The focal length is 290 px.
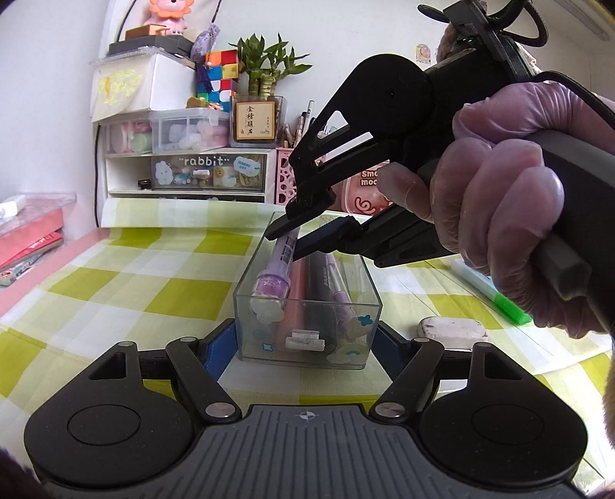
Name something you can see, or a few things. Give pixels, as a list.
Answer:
- clear box (246, 291)
- purple pen (277, 264)

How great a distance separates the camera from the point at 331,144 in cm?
14.7

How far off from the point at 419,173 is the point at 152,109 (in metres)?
0.29

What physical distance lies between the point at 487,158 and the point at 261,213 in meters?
0.27

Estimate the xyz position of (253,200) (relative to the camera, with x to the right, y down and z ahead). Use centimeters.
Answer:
(-6.2, -6.9, 32.9)

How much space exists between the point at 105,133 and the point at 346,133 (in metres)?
0.33

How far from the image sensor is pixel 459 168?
86 millimetres

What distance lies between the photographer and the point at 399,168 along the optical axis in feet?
0.41

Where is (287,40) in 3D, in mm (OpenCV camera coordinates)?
(-31, -360, 372)

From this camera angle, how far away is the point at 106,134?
0.28 meters

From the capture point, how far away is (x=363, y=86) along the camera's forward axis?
122mm

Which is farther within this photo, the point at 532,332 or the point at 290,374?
the point at 532,332

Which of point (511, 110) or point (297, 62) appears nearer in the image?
point (511, 110)

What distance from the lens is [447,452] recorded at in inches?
1.72

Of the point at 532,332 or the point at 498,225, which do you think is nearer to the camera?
the point at 498,225

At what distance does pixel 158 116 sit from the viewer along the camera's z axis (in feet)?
0.89

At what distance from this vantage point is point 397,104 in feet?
0.40

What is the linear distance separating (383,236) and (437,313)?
0.298ft
